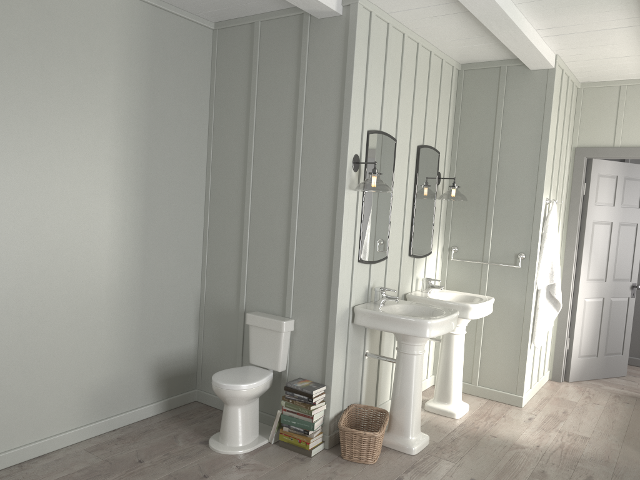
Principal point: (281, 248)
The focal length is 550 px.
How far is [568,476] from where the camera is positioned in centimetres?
333

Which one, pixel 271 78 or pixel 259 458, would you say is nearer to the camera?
pixel 259 458

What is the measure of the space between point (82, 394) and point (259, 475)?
1.19m

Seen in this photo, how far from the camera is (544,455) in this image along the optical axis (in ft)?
11.8

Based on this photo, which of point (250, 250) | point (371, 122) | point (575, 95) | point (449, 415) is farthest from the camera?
point (575, 95)

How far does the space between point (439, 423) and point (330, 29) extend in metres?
2.83

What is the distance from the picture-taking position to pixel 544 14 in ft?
11.1

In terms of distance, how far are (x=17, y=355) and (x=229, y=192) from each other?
67.5 inches

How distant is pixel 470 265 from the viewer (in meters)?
4.68

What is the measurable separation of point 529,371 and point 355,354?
6.05 ft

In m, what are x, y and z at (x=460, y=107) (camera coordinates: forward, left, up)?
(4.67, -1.52, 1.20)

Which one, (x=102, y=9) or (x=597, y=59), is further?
(x=597, y=59)

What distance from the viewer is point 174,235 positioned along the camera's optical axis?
12.6 ft

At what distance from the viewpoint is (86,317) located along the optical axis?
335 cm

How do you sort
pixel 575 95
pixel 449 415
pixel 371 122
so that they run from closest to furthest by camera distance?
pixel 371 122 < pixel 449 415 < pixel 575 95

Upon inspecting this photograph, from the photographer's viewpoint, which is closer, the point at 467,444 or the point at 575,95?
the point at 467,444

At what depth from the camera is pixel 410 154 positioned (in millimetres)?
4044

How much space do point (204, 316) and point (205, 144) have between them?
1269mm

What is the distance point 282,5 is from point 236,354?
236 centimetres

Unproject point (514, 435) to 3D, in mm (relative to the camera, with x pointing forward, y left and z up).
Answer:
(3897, -1645, -1317)

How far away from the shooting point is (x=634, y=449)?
3.78m

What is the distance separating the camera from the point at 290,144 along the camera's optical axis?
3.59 meters

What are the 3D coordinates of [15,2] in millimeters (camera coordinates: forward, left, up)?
(2827, 1360, 1261)
